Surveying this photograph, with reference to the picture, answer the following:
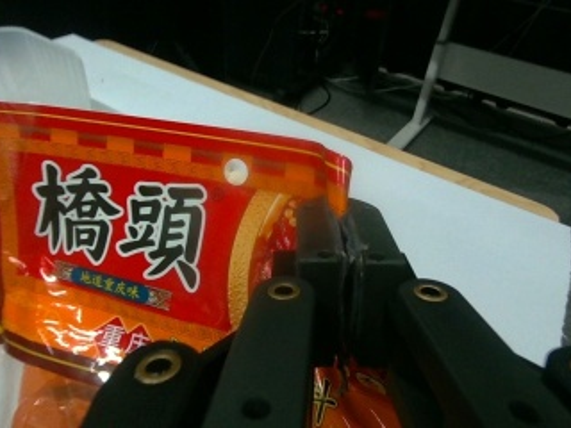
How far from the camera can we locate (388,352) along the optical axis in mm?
80

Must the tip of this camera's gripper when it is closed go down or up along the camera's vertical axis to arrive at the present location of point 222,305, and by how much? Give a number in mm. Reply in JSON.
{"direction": "down", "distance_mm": 22}

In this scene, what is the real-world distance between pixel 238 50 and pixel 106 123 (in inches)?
65.04

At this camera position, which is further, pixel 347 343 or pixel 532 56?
pixel 532 56

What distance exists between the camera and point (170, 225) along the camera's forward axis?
0.428 feet

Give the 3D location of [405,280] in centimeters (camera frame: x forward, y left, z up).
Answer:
(7.8, -2.5, -1.4)

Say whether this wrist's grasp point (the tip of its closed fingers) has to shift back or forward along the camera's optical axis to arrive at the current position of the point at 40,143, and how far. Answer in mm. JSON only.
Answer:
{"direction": "forward", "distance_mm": 20}

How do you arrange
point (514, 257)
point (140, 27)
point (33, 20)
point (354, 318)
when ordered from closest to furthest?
1. point (354, 318)
2. point (514, 257)
3. point (33, 20)
4. point (140, 27)

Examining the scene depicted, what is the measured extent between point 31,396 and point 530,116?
2166mm

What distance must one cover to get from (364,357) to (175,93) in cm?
53.2

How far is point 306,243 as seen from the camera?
0.279 ft

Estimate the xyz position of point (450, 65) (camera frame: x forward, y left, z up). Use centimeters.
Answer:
(155.1, -67.2, 60.5)

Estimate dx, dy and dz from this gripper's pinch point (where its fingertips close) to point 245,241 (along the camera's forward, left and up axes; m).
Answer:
(0.004, 0.024, -0.002)

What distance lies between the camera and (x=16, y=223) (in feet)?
0.47

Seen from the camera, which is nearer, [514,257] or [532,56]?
[514,257]

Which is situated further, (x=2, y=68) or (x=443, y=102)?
(x=443, y=102)

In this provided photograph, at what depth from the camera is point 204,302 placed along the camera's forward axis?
121mm

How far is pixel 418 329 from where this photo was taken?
0.209 feet

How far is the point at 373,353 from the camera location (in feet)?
0.27

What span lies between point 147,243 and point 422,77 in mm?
2118

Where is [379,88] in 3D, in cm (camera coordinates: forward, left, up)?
(198.7, -48.5, 64.9)

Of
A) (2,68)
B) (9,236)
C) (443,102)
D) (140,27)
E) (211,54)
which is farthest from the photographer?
(443,102)

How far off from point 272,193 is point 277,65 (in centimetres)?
165.3

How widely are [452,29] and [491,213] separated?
1.48m

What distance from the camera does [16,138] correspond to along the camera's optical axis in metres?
0.14

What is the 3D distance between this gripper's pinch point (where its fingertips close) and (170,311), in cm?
5.5

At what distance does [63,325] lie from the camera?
0.14 meters
